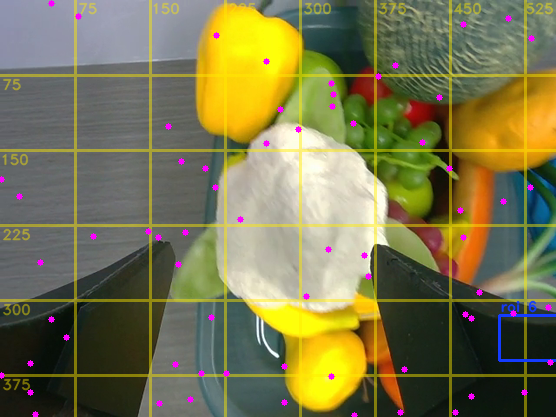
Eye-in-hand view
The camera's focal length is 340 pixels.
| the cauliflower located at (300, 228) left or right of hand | Right |
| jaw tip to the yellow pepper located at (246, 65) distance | 0.129 meters |
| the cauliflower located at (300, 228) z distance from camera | 0.182 meters |
